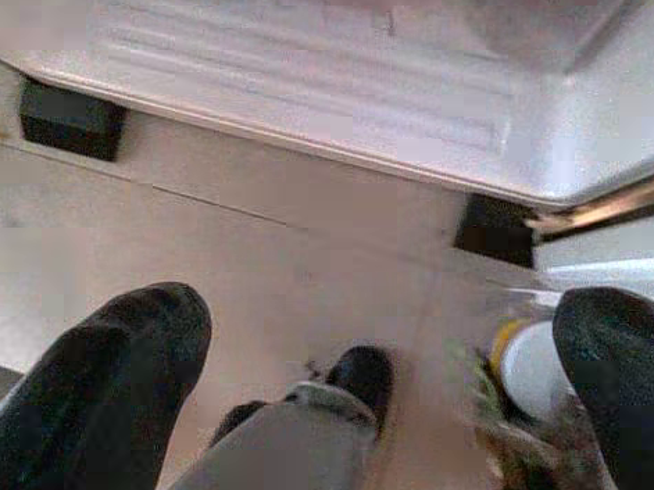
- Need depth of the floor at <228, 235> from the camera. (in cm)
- It's about 66.9 cm away.
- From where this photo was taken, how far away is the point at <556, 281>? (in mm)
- That's 524 mm.
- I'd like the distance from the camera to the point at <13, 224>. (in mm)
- Estimated at 702 mm.
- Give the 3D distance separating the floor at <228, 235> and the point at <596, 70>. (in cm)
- The distance is about 42.0 cm.
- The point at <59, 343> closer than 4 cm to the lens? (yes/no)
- no
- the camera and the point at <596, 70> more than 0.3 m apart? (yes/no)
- yes
